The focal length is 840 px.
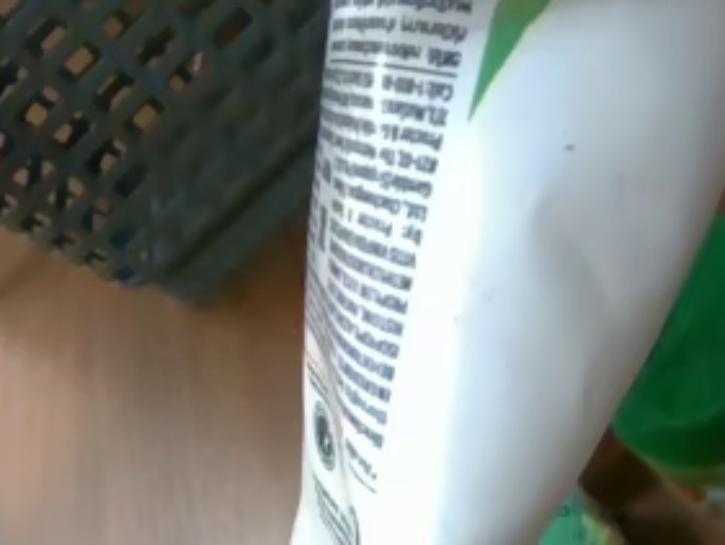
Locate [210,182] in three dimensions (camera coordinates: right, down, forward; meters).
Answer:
(-0.098, -0.059, 0.557)

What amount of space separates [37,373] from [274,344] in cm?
32.3

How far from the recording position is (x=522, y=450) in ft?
0.239

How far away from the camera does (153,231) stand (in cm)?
56.6

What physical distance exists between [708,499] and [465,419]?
182mm

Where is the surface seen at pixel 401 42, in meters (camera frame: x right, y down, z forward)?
(0.004, -0.022, 0.080)

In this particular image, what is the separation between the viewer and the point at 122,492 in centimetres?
52.9

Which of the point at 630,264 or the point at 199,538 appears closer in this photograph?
the point at 630,264

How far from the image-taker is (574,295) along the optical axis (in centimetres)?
7.1

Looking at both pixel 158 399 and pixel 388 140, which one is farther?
pixel 158 399

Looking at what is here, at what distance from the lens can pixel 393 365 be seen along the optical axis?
0.080m

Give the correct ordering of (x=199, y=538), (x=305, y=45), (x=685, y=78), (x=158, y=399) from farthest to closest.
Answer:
(x=158, y=399) → (x=305, y=45) → (x=199, y=538) → (x=685, y=78)

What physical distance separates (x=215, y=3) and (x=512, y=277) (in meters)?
0.455

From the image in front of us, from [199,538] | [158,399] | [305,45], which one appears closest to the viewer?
[199,538]

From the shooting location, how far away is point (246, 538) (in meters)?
0.420

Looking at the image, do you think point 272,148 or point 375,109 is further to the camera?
point 272,148

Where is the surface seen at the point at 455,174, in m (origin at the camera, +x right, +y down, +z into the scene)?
(0.008, -0.009, 0.075)

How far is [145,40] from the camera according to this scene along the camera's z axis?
1.606ft

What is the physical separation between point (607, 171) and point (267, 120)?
48.9 centimetres

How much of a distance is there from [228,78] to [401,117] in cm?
45.8

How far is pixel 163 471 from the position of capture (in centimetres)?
51.0

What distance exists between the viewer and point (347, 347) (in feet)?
0.285

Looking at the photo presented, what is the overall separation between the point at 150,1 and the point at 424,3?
43.6 centimetres
